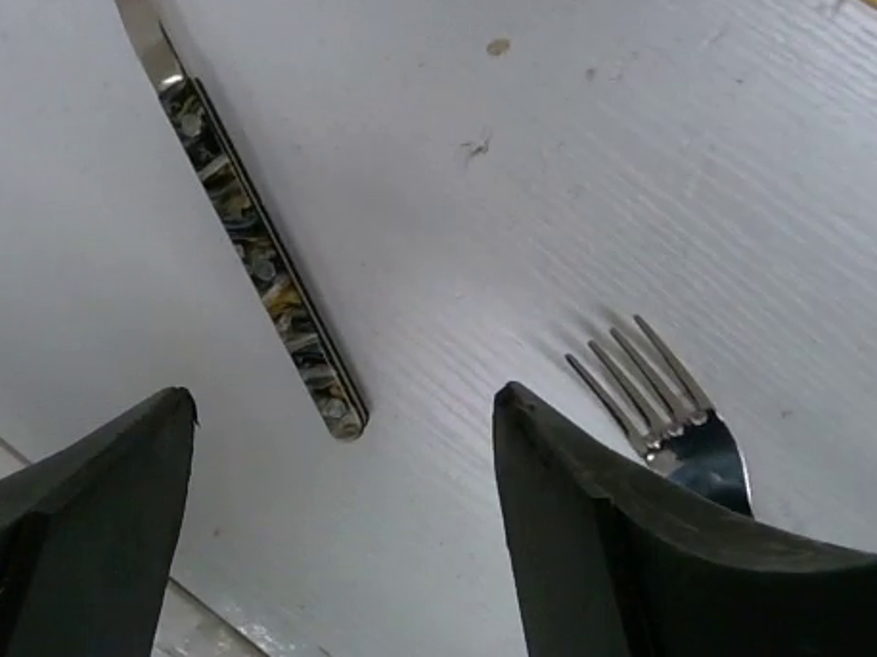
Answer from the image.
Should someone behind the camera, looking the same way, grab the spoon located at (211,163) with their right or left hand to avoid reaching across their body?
left
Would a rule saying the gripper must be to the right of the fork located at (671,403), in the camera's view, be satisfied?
no
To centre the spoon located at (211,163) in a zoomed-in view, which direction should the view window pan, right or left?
left
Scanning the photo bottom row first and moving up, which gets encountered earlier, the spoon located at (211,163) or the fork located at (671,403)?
the fork
